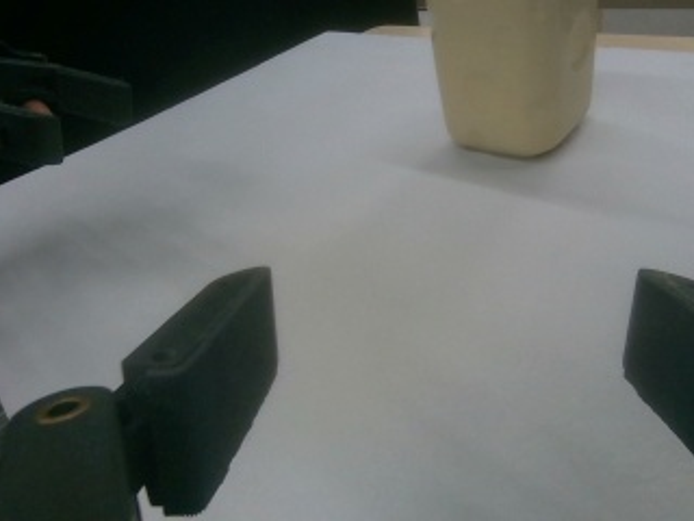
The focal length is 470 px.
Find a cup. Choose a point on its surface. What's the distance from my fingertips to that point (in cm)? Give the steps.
Where the fingertips would meet: pixel (444, 288), depth ~ 11.2 cm
Cup: pixel (512, 72), depth ~ 26.8 cm
Ahead = object depth - fingertip depth = 26.8 - 11.2 = 15.6 cm
Right of the fingertips ~ 5.2 cm
Down from the fingertips ~ -11.3 cm
Total distance = sqrt(ahead**2 + right**2 + down**2) = sqrt(15.6**2 + 5.2**2 + (-11.3)**2) = 20.0 cm
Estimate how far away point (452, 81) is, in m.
0.298
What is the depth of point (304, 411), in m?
0.197
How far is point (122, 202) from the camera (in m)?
0.373
